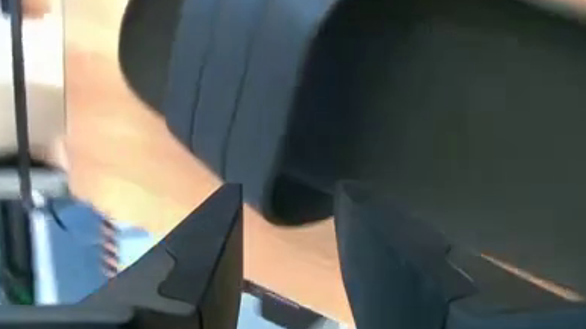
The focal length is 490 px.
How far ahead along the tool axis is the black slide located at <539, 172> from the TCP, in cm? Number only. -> 6.0
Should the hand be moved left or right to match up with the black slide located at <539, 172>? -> right
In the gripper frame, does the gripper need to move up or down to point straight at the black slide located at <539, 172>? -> down
